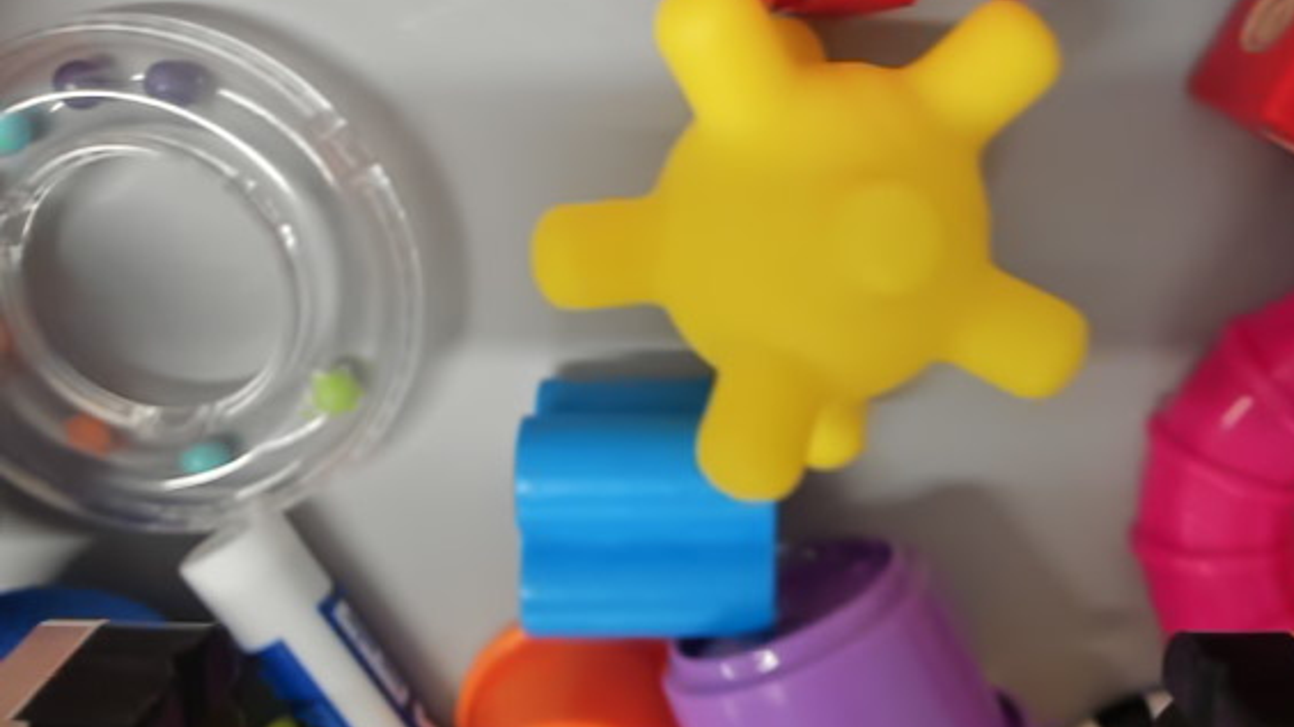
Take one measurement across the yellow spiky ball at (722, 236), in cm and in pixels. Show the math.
True span: about 6.5 cm
Edge pixels: (532, 257), (988, 208)
Span in the image = sqrt((988 - 532)^2 + (257 - 208)^2) = 459 px
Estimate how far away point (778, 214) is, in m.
0.145
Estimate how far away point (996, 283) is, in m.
0.158
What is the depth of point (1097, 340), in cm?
20.4
